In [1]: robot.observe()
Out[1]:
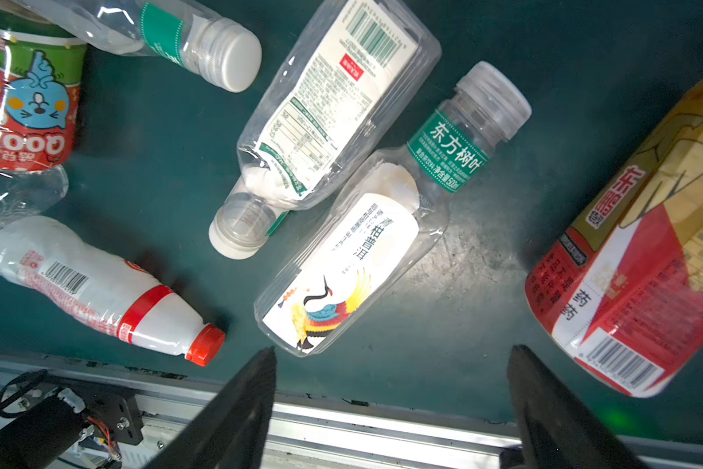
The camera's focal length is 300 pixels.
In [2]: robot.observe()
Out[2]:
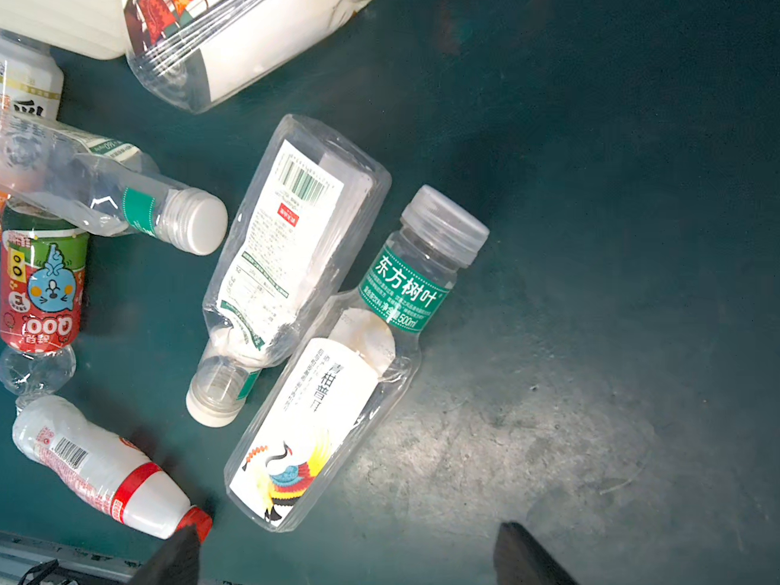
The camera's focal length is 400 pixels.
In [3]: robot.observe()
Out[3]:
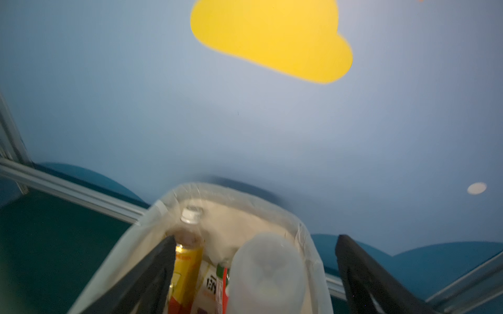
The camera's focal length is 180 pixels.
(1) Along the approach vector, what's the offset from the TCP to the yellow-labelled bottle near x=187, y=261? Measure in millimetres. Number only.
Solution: 103
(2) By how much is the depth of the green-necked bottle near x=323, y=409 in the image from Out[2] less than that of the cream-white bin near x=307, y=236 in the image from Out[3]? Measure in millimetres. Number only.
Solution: 66
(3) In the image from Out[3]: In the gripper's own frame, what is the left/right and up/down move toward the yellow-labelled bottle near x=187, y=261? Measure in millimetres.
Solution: left 96, down 179
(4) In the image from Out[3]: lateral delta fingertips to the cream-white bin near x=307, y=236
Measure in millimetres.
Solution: right 86
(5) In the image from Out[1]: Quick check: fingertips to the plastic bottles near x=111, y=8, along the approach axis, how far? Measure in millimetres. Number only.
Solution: 147
